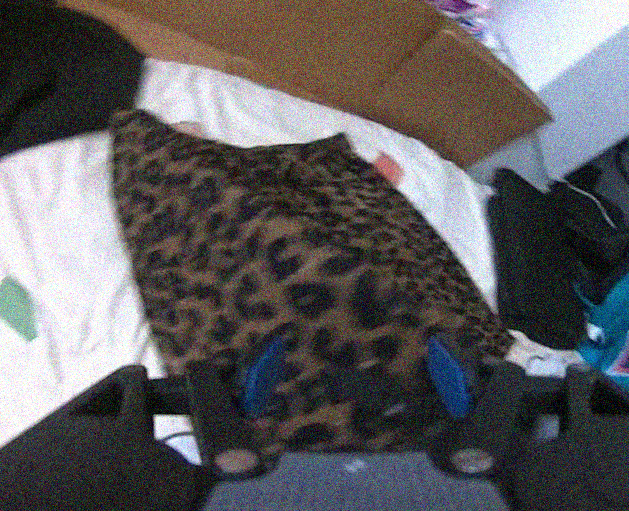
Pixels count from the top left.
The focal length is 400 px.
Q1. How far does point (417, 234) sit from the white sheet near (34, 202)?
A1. Approximately 16.4 inches

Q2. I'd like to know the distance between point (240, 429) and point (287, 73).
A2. Approximately 21.3 inches

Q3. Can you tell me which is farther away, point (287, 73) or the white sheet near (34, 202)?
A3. Point (287, 73)

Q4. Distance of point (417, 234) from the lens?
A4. Approximately 18.6 inches

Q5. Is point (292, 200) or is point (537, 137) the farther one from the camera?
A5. Point (537, 137)

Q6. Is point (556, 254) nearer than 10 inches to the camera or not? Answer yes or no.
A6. No

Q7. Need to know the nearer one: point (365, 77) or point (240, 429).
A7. Point (240, 429)

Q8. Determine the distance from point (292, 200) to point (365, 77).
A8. Approximately 9.8 inches

